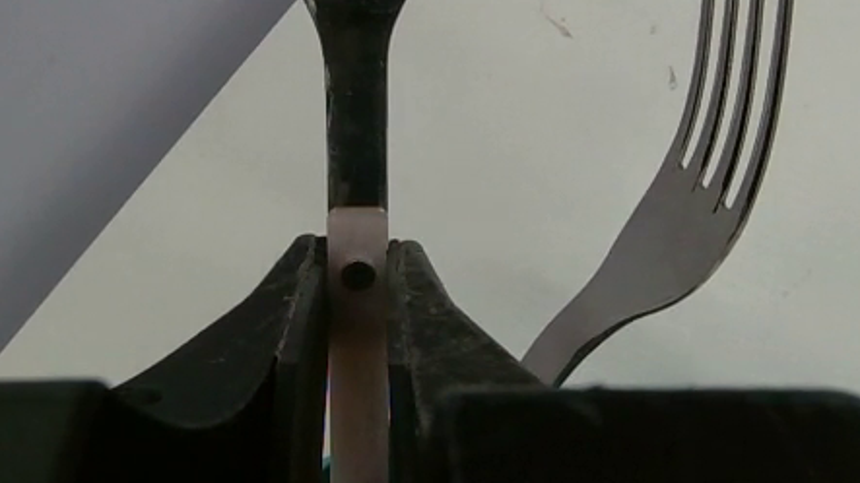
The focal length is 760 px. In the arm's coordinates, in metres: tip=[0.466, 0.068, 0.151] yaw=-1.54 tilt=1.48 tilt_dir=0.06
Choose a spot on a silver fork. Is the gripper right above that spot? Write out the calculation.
Silver fork: pixel (680, 235)
Spot straight below the gripper: (360, 252)
Gap right in the picture ≈ 0.062 m
Gap up in the picture ≈ 0.005 m
Picture right, in the arm's axes = (cos(yaw), sin(yaw)) = (cos(-1.54), sin(-1.54)) = (0.031, -1.000)
Picture up, in the arm's axes = (-sin(yaw), cos(yaw)) = (1.000, 0.031)
Move = gap right × picture right + gap up × picture up = 0.062 × (0.031, -1.000) + 0.005 × (1.000, 0.031) = (0.007, -0.062) m
New position = tip + move = (0.466, 0.068) + (0.007, -0.062) = (0.473, 0.006) m
Length of the move = √(0.007² + (-0.062)²) = 0.062 m
Lined up (within 0.02 m)? 0.062 ≥ 0.02, so no
